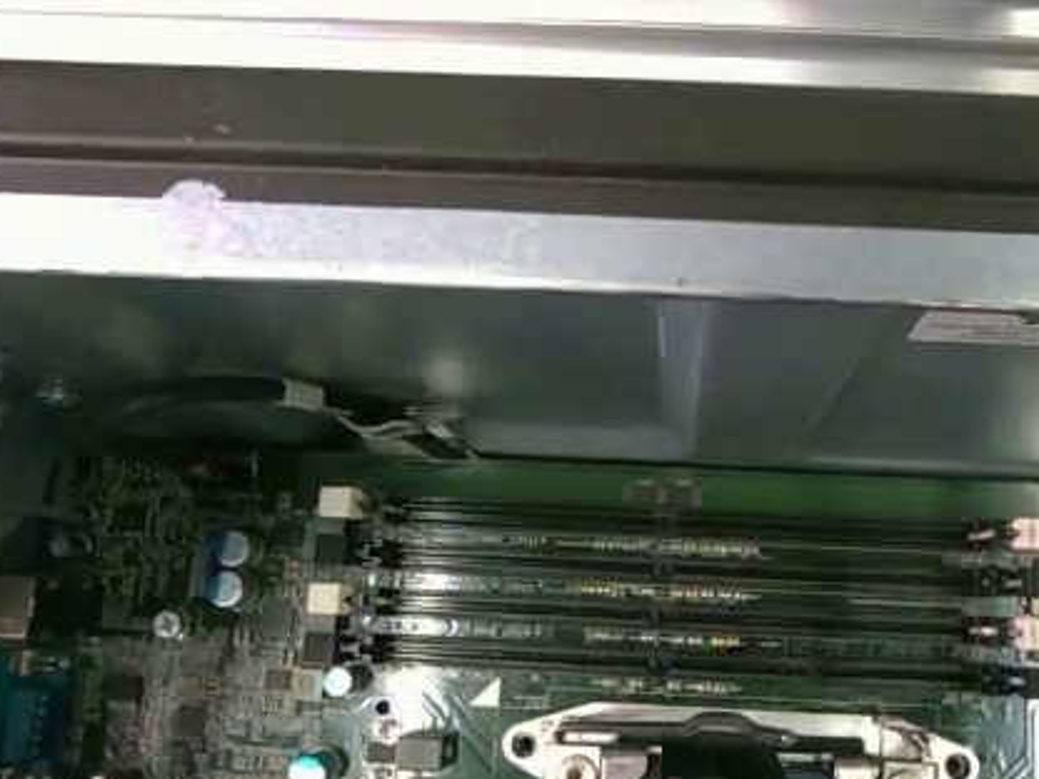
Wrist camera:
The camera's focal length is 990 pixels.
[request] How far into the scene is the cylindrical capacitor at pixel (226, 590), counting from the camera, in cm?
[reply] 21.8cm
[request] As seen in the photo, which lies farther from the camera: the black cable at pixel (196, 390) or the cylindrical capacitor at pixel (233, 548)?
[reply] the cylindrical capacitor
